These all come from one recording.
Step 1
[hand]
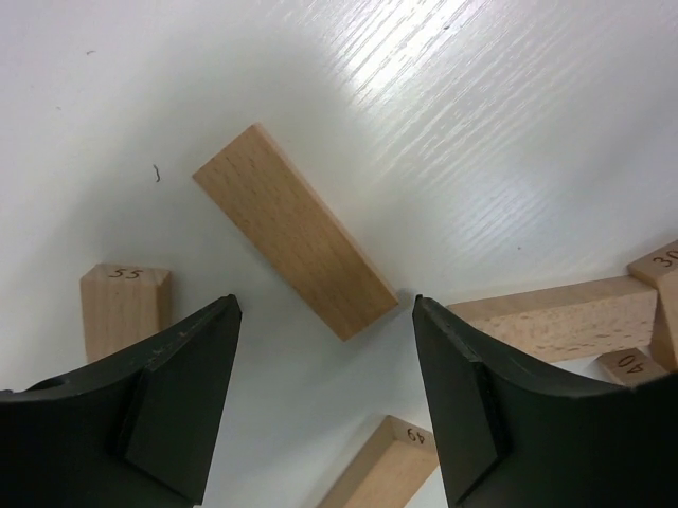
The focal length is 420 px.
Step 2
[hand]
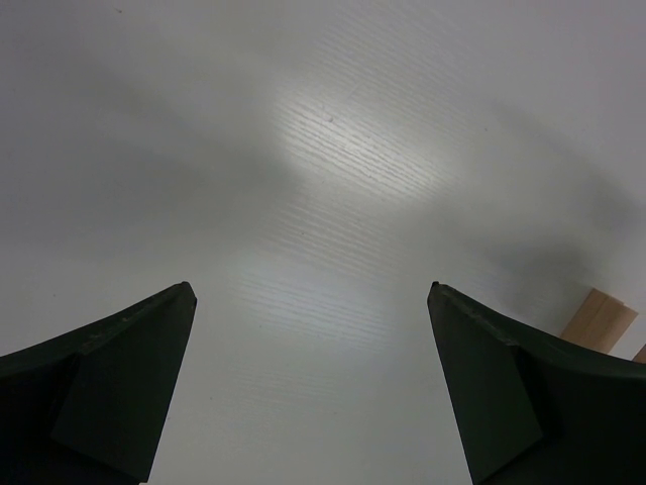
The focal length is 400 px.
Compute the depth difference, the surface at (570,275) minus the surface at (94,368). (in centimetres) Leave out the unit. 24.6
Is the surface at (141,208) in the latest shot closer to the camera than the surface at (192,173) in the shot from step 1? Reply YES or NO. NO.
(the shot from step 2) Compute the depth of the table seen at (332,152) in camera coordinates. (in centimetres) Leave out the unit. 24.0
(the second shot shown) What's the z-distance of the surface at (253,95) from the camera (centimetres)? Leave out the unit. 21.6
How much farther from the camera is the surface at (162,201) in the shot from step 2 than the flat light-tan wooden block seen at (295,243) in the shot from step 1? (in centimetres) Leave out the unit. 9.0
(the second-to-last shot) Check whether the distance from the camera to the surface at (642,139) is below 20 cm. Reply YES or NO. YES.
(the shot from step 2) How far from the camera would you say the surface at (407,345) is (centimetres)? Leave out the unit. 31.5
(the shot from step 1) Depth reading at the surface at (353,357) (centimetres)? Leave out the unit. 16.1
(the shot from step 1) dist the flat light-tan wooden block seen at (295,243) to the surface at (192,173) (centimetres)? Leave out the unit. 4.0
